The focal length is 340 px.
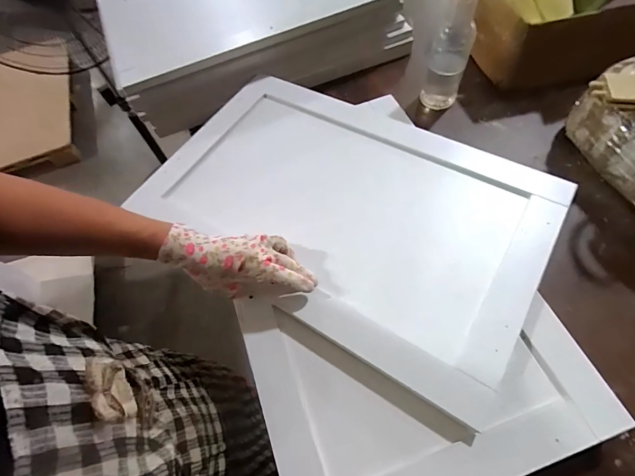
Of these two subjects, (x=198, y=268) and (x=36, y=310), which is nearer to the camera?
(x=36, y=310)

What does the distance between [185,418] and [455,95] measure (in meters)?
0.649

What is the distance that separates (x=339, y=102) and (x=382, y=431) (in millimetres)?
494

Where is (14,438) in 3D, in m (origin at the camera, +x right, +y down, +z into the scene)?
(-0.152, 0.100, 0.167)

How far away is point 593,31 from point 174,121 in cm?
71.9

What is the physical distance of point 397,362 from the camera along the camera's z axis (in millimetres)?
383

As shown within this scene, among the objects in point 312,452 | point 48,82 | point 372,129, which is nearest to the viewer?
point 312,452

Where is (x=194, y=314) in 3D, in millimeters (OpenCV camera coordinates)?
(-469, 293, 1288)

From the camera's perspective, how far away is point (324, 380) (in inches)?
15.47

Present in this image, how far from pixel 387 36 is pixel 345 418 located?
0.675m

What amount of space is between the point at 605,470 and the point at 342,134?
52.7 cm

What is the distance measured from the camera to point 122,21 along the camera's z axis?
2.531 feet

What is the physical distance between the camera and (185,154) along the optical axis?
548 millimetres

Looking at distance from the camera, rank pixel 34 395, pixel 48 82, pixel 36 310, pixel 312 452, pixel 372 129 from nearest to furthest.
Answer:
pixel 34 395
pixel 36 310
pixel 312 452
pixel 372 129
pixel 48 82

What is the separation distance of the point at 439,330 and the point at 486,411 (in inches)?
3.51

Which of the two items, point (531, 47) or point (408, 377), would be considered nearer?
point (408, 377)

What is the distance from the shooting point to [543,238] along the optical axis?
1.415ft

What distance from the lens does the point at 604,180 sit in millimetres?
527

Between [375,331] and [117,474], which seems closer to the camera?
[117,474]

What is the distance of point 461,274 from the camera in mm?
426

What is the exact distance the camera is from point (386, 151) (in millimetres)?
531

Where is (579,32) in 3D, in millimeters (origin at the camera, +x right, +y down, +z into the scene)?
(411, -324, 550)

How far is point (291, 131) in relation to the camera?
57.6 centimetres
